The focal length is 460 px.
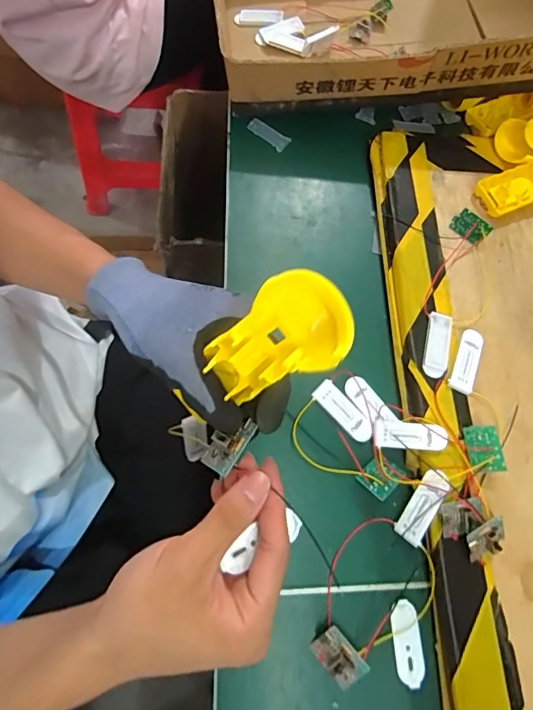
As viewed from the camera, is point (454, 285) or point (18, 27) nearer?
point (454, 285)

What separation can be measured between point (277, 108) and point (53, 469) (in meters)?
0.400

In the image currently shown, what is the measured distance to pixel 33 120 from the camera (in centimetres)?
121.4

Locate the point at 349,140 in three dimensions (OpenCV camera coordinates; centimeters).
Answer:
(9.6, -24.8, 48.0)

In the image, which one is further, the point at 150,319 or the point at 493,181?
the point at 493,181

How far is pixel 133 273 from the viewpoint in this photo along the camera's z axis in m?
0.308

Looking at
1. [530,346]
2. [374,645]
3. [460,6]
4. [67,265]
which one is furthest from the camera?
[460,6]

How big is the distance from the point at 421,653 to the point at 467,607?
0.151 ft

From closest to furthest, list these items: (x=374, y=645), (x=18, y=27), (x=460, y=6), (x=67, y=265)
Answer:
(x=67, y=265), (x=374, y=645), (x=460, y=6), (x=18, y=27)

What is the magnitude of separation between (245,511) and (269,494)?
0.016 m

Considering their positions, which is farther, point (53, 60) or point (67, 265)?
point (53, 60)

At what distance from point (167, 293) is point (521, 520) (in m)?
0.331

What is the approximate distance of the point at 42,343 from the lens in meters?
0.440

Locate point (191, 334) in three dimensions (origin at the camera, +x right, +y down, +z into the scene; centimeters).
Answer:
(-4.6, -1.7, 28.5)

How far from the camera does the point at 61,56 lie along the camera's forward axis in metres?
0.648

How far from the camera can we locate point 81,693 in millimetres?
272

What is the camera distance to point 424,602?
0.381 meters

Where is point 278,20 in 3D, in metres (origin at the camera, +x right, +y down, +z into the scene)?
(0.015, -0.399, 0.474)

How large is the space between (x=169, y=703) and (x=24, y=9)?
3.894 feet

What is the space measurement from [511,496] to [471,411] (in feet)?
0.228

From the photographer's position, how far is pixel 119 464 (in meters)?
0.460

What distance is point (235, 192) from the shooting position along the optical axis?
45.4cm

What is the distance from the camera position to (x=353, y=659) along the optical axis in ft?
1.171
